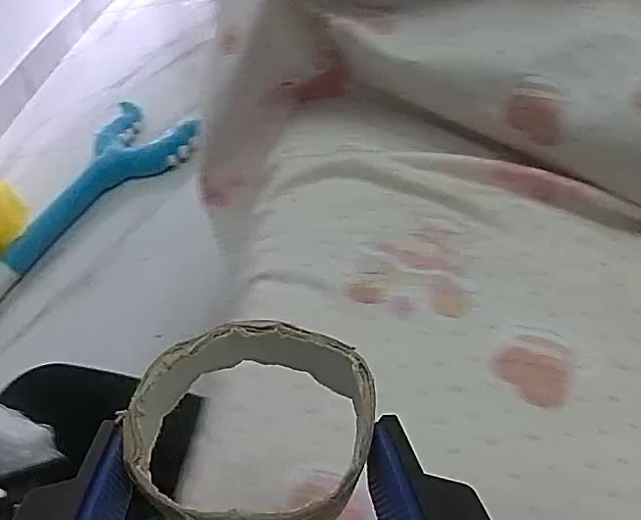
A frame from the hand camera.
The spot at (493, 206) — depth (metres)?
0.266 metres.
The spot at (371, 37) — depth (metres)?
0.305 metres.
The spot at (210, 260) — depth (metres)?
0.898 metres.
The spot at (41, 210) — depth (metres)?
0.972 metres.
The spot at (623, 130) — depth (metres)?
0.240 metres.
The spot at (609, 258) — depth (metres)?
0.243 metres.
